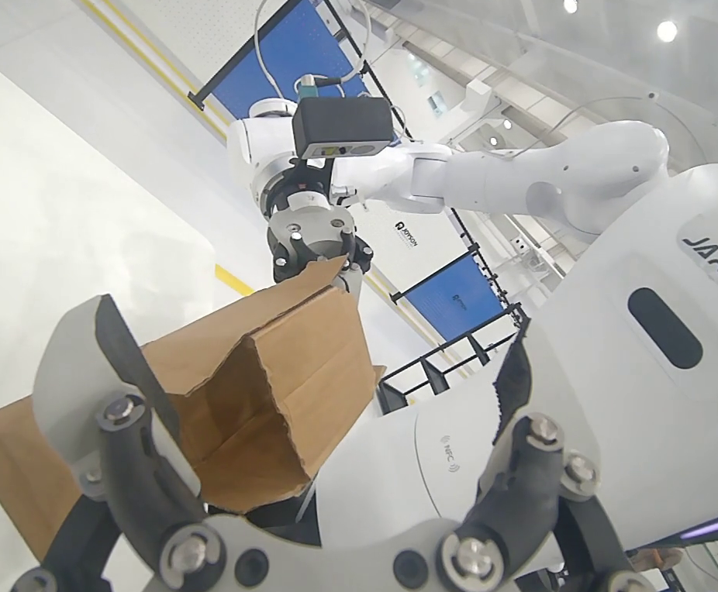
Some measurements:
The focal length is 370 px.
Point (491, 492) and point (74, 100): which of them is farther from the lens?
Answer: point (74, 100)
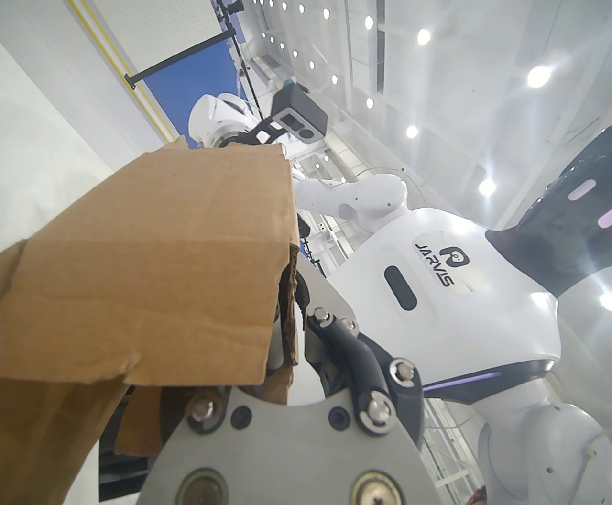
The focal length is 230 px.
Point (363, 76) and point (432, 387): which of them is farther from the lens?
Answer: point (363, 76)
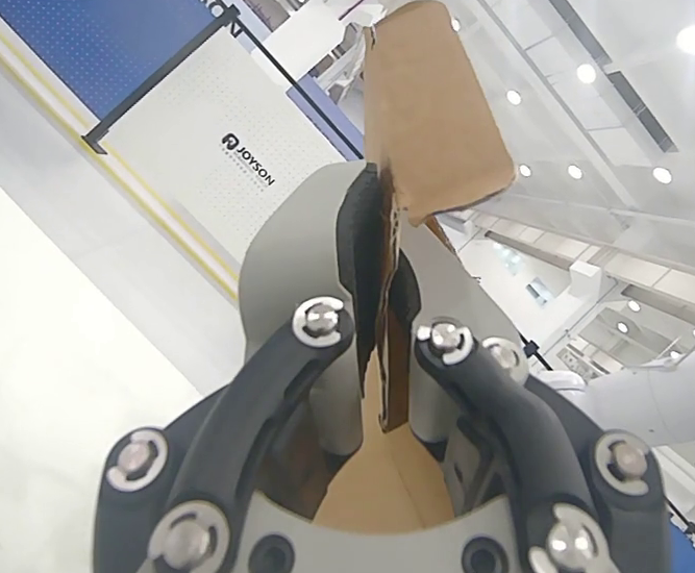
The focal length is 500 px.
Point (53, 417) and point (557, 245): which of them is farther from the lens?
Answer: point (557, 245)
